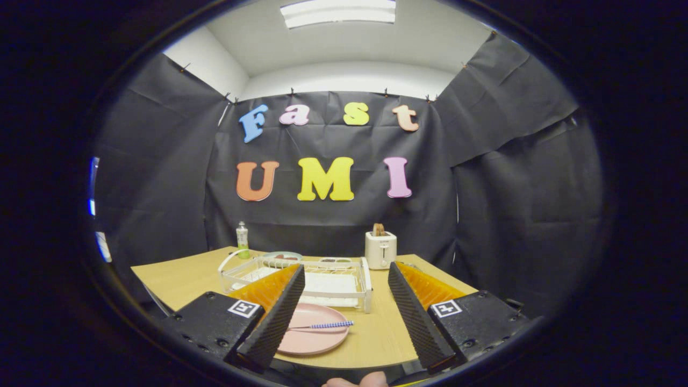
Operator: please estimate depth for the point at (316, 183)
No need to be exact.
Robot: 107 cm
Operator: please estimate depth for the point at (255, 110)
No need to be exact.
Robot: 109 cm
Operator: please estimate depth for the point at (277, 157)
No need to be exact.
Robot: 107 cm
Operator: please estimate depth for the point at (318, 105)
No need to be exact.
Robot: 115 cm
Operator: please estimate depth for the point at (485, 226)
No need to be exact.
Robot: 73 cm
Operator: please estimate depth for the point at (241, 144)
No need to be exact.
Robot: 105 cm
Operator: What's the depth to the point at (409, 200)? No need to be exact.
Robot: 108 cm
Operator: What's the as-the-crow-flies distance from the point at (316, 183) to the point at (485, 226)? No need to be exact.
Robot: 106 cm
